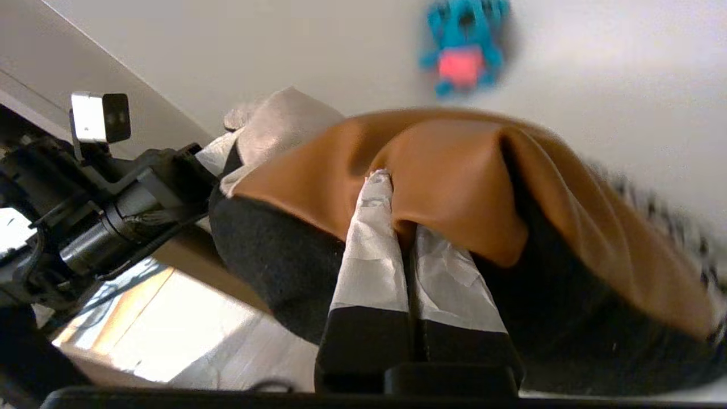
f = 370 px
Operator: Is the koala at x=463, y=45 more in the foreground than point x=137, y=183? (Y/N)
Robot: N.
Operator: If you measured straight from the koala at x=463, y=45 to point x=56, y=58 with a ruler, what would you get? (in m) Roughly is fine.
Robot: 0.56 m.
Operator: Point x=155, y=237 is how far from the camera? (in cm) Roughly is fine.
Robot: 33 cm.
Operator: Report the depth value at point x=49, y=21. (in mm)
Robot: 373 mm.
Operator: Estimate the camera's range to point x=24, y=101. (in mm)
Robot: 374 mm.
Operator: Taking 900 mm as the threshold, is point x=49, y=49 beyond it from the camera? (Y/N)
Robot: N.
